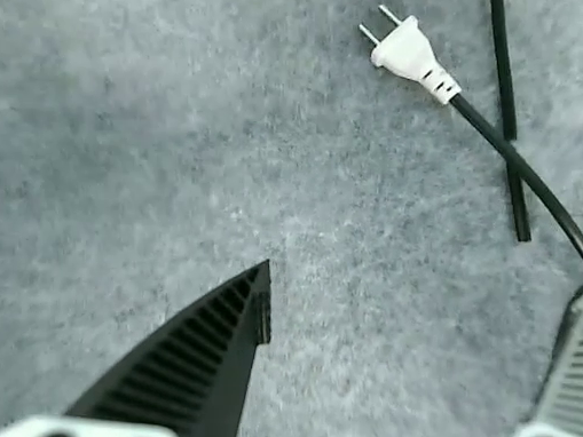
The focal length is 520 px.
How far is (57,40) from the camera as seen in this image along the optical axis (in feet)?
0.81

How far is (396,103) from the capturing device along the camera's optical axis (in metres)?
0.23

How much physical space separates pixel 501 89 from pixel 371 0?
7.0 centimetres

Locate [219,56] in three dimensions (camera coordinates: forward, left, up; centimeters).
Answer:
(23.8, 3.3, 7.5)

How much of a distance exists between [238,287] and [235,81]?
14.2 cm

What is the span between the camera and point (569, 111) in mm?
220

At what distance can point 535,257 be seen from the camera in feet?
0.72

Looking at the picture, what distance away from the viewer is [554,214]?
0.676 ft

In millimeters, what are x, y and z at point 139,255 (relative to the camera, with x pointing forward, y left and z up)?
(238, 70, -17)

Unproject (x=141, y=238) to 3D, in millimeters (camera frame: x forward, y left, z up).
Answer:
(238, 69, -9)

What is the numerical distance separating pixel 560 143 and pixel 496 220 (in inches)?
1.67

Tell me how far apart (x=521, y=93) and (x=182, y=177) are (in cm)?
15.4

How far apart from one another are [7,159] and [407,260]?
0.19m

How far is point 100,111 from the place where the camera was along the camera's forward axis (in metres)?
0.24

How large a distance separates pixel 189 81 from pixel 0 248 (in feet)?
0.39

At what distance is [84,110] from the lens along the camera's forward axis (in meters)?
0.24

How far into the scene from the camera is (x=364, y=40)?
0.23 metres

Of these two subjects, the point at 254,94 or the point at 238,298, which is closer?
the point at 238,298

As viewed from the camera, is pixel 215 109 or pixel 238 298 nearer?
pixel 238 298

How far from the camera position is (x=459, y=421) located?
22.0cm
